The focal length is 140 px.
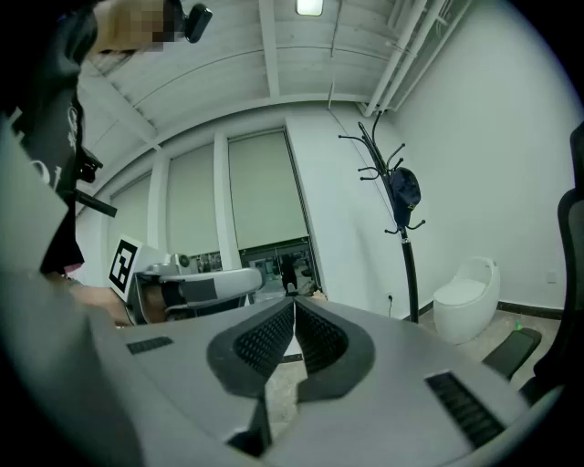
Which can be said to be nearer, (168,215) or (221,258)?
(221,258)

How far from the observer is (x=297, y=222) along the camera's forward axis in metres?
1.393

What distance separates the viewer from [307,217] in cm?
136.7

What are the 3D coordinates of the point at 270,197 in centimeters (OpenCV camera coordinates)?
(-23.3, -34.7, 141.9)

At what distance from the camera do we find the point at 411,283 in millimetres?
581

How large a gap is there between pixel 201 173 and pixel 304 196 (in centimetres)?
123.6

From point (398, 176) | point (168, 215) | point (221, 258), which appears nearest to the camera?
point (398, 176)

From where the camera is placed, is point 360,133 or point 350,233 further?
point 360,133

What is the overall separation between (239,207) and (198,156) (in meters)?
0.921

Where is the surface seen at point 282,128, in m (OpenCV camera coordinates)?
(-0.131, -1.308, 1.524)

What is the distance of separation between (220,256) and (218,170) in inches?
34.88

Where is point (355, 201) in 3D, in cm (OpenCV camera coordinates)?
(60.8, -28.4, 125.4)

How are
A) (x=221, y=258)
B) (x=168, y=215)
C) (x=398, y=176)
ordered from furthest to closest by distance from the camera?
(x=168, y=215), (x=221, y=258), (x=398, y=176)

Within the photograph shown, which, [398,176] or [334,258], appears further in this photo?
[334,258]

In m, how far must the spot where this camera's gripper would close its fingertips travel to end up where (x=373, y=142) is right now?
0.953

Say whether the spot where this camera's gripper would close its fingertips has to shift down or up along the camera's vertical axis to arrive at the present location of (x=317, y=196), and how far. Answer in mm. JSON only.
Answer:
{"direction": "up", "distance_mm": 367}

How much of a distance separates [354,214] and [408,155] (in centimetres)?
125.5

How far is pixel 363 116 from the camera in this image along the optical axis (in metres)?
1.420

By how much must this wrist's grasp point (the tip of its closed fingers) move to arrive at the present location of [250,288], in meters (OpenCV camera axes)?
(-0.038, 0.009, 0.031)

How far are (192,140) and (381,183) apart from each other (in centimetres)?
228.5

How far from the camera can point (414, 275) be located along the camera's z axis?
1.890ft

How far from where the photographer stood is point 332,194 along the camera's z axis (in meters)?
1.255

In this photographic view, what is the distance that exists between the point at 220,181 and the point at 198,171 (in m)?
0.489

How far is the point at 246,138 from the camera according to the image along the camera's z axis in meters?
1.519

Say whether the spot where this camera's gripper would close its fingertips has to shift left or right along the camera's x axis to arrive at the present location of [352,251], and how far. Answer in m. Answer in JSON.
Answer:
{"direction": "right", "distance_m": 0.554}

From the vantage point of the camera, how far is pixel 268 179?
1.446 meters

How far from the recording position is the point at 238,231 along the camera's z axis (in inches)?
54.47
